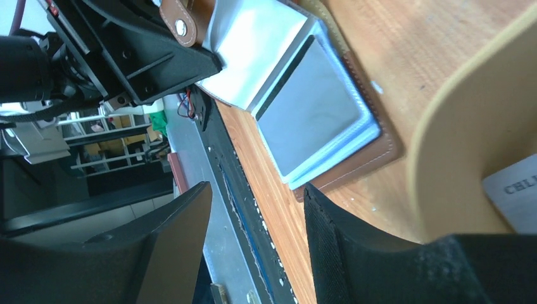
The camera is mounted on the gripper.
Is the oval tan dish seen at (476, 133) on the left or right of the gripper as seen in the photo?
Right
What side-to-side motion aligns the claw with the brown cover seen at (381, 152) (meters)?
Right 0.064 m
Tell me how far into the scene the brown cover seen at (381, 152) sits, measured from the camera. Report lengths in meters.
About 0.136 m
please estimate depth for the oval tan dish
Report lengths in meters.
About 0.073 m
